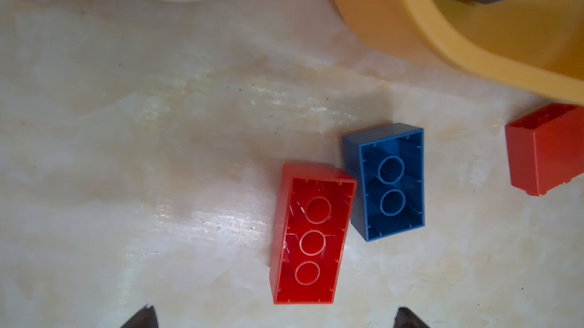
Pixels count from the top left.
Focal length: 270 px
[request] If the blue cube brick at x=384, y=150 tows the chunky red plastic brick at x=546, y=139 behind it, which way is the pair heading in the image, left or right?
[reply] left
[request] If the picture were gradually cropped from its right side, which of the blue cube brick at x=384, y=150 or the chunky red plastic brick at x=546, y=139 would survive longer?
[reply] the blue cube brick
